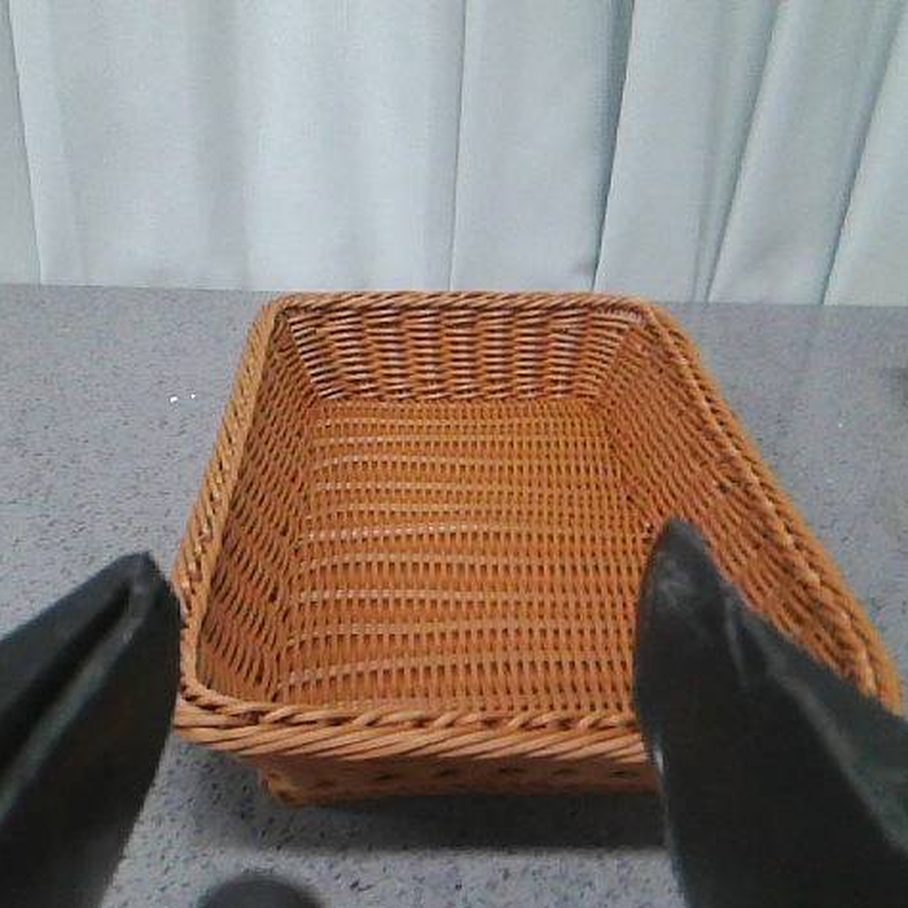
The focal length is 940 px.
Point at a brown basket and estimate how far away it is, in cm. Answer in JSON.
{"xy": [483, 520], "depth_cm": 46.7}
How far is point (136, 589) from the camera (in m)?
0.10
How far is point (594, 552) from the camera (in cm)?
44.8
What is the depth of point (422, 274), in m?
0.74
